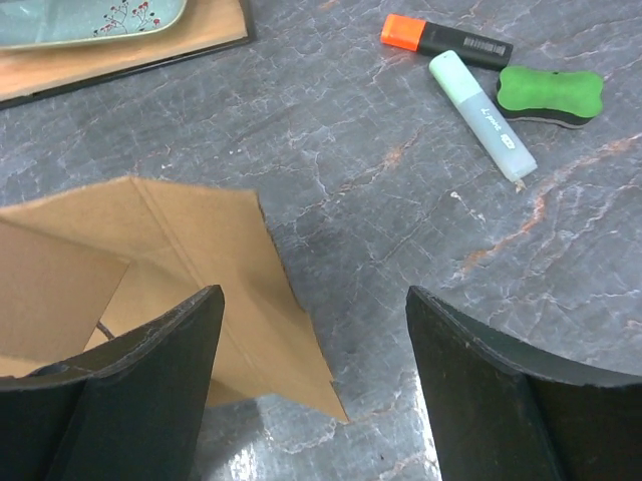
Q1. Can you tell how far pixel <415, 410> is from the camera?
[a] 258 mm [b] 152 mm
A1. [a]

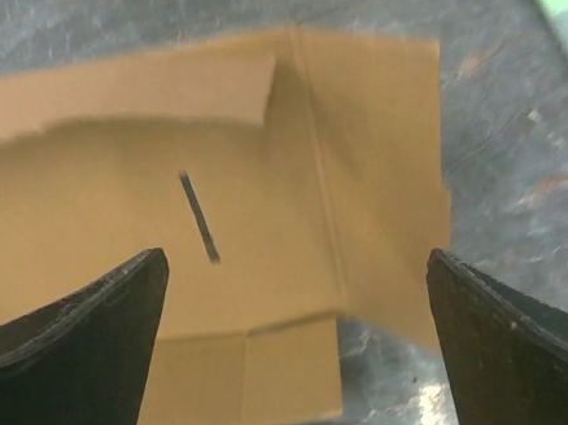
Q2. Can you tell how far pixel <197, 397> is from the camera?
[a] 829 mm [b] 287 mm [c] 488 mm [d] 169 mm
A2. [b]

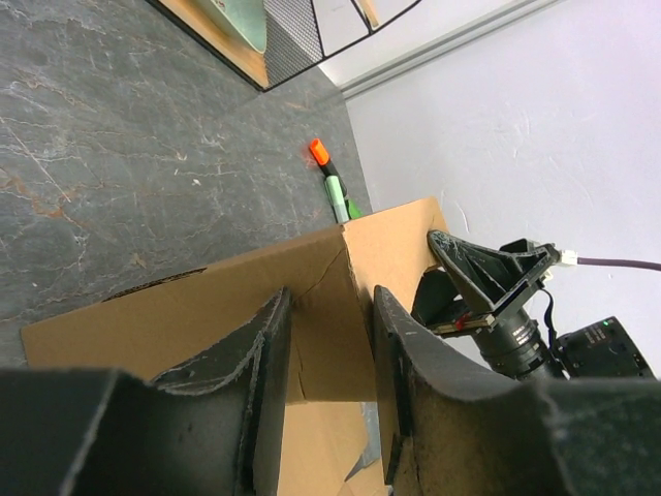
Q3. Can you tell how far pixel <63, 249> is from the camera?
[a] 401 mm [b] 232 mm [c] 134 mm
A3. [b]

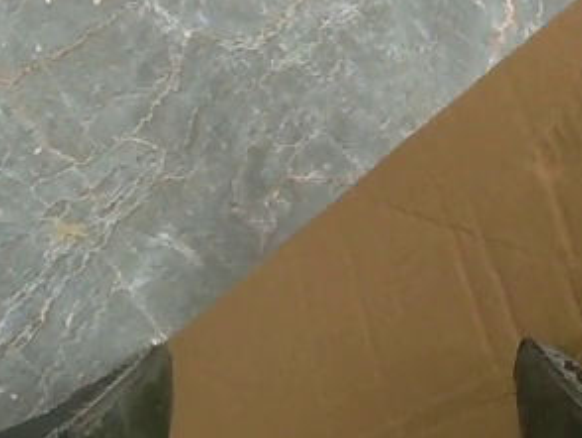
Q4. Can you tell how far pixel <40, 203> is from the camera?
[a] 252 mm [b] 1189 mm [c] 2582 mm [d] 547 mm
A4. [a]

